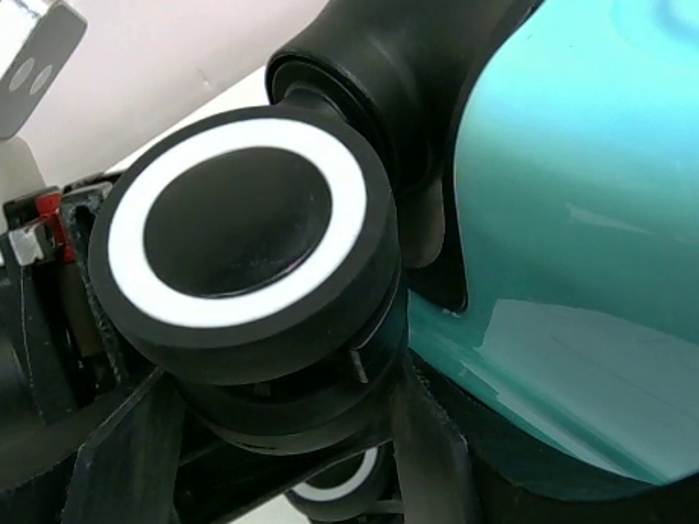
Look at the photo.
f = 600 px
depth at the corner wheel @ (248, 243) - 11 cm.
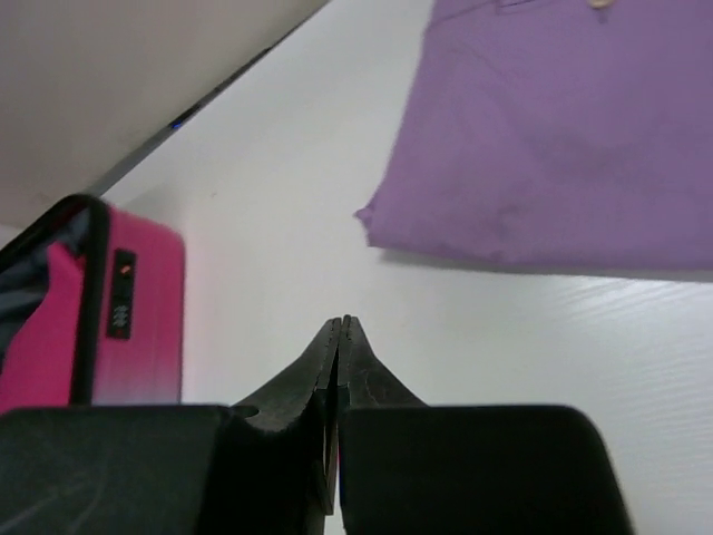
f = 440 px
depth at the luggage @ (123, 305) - 45 cm.
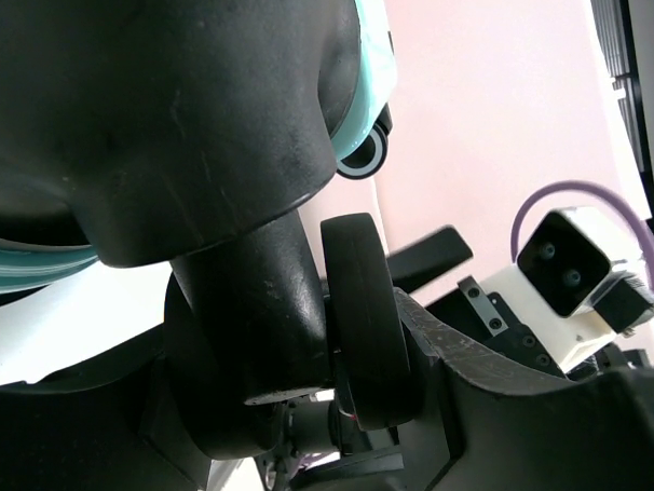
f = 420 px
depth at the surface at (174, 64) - 6 cm.
